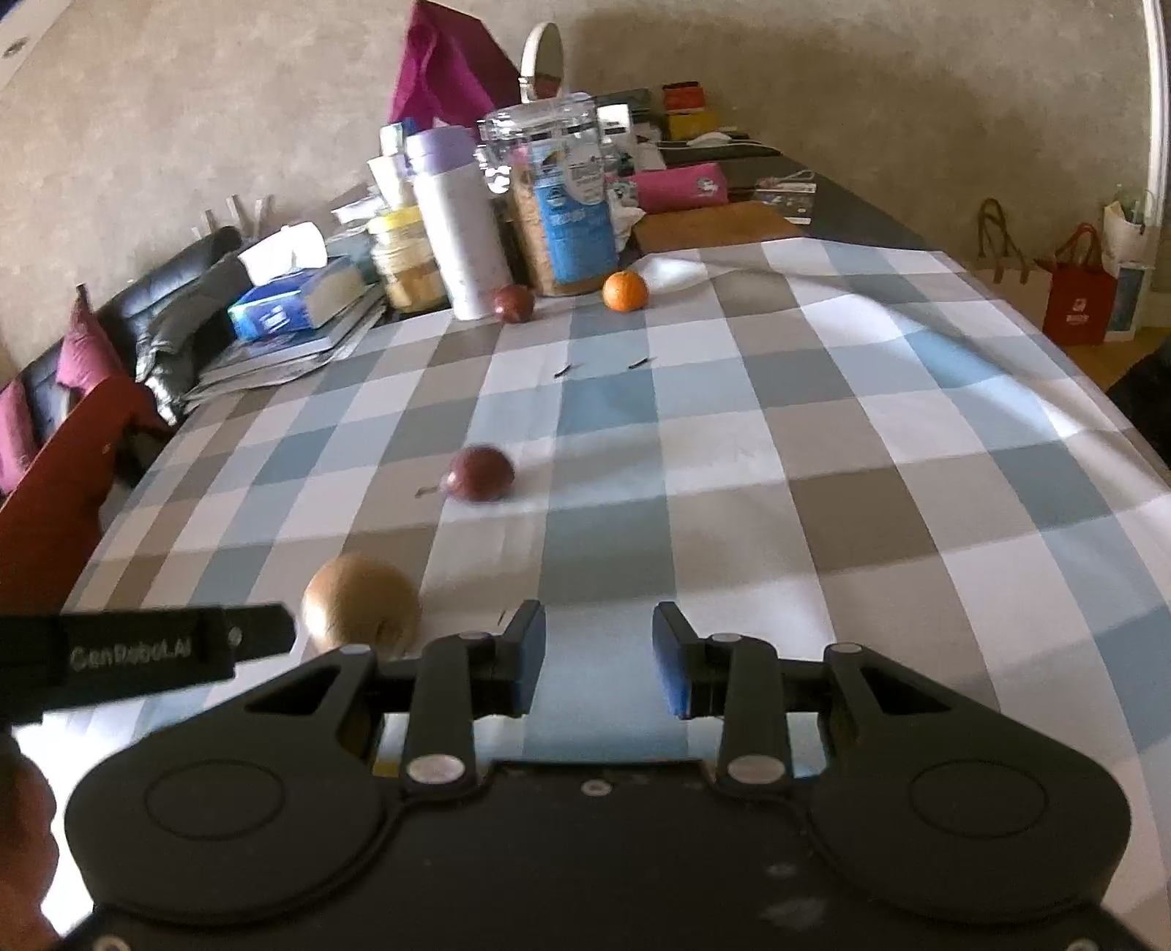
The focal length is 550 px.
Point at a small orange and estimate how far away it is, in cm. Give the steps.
Position in the image: (623, 292)
Endpoints: (601, 291), (648, 291)
Size in the image = 648 - 601 = 47 px
Real size ≈ 4.1 cm
Distance = focal length * real size / size in the image = 550 * 4.1 / 47 = 48.0 cm
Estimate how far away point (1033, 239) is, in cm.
137.5
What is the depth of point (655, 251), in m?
0.521
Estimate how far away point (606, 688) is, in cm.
21.3
